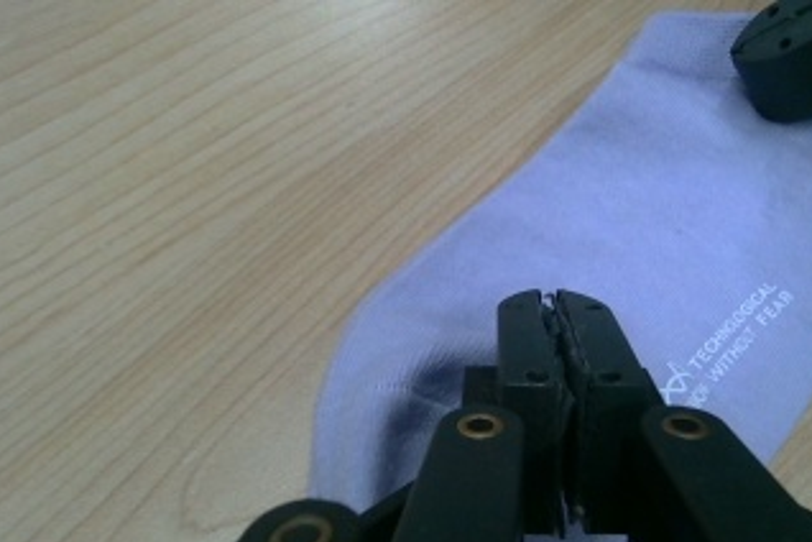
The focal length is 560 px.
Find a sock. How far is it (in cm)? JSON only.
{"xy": [736, 223], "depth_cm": 13.5}
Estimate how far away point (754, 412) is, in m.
0.12
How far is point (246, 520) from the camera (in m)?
0.11
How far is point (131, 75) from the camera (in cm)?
15.3
